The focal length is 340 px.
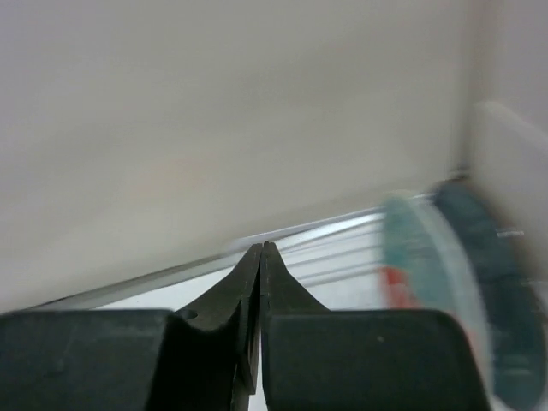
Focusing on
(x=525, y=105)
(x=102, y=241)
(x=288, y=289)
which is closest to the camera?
(x=288, y=289)

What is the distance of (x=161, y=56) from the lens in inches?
15.57

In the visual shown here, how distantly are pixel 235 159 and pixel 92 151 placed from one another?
19.6 cm

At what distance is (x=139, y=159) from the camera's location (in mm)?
478

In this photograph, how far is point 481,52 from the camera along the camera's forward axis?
1.430 feet

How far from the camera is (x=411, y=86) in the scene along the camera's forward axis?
0.46 m

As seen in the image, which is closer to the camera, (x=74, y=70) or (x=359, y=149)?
(x=74, y=70)

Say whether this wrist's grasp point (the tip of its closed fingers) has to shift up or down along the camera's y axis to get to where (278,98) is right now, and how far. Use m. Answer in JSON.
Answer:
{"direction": "up", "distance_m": 0.163}

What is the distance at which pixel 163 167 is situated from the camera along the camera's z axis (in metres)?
0.49

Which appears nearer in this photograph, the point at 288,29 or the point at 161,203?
the point at 288,29

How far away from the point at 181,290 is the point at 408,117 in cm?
45.3

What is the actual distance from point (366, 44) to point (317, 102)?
9.2cm

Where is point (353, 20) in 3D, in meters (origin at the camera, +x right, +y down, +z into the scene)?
(0.091, -0.221, 0.394)

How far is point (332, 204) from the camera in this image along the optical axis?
0.57 metres

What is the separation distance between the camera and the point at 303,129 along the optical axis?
1.567 feet

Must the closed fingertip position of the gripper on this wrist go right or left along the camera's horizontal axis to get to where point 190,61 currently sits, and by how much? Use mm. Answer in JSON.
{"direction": "left", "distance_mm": 97}

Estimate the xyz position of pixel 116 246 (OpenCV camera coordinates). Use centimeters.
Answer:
(-27.3, 6.5, 57.6)

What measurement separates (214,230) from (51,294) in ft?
1.15

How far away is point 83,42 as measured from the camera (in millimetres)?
374

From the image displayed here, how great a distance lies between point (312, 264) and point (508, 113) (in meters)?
0.37

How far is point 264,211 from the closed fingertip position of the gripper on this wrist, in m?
0.42

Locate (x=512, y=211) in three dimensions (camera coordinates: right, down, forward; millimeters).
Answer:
(367, 6, 519)

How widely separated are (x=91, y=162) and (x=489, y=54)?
55.7 cm

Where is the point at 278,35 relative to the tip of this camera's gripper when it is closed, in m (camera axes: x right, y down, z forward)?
(0.009, -0.222, 0.246)

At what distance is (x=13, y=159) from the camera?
1.486 ft

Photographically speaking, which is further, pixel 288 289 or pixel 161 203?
pixel 161 203

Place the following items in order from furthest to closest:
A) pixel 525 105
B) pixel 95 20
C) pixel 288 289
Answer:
1. pixel 525 105
2. pixel 95 20
3. pixel 288 289
